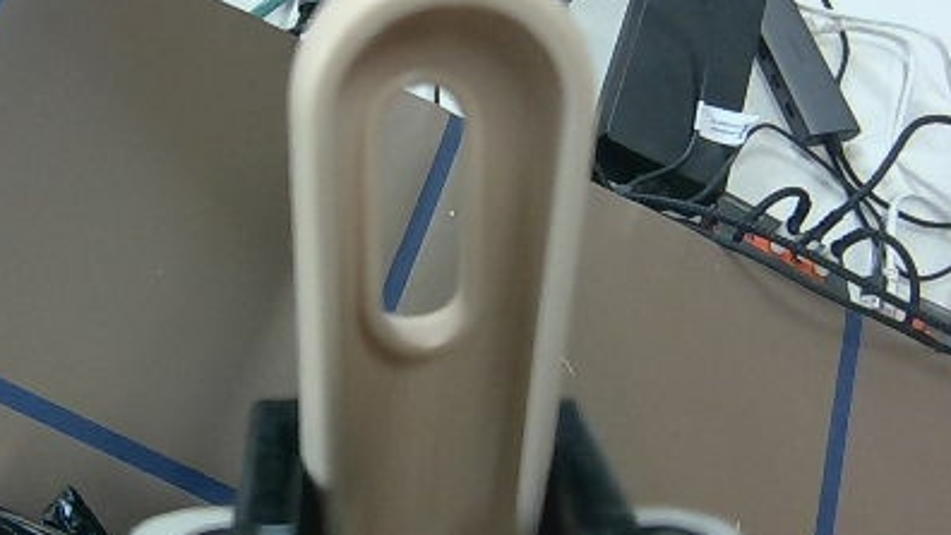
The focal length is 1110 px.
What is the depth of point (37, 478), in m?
0.467
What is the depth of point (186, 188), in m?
0.560
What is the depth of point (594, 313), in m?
0.594
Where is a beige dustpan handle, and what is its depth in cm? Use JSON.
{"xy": [428, 411], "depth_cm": 14.2}
